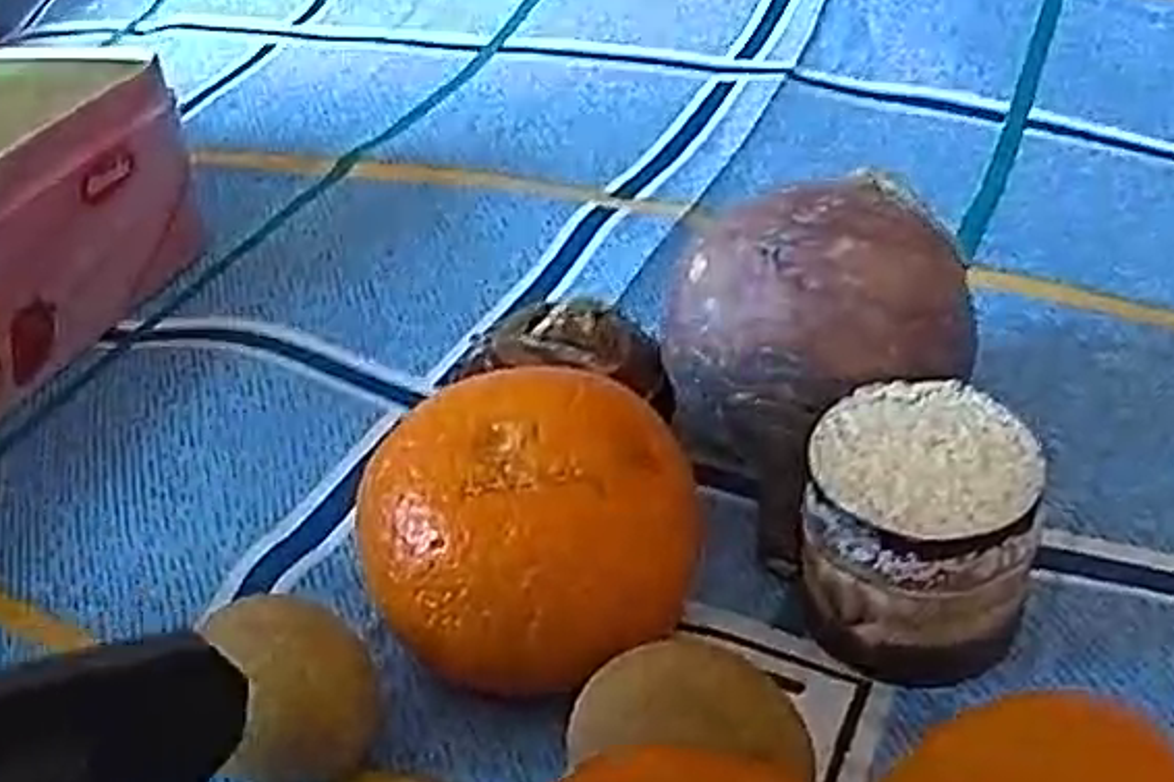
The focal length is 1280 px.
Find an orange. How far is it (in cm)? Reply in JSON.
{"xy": [532, 503], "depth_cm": 15.8}
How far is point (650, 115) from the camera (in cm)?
32.3
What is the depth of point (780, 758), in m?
0.15
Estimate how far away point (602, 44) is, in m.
0.35
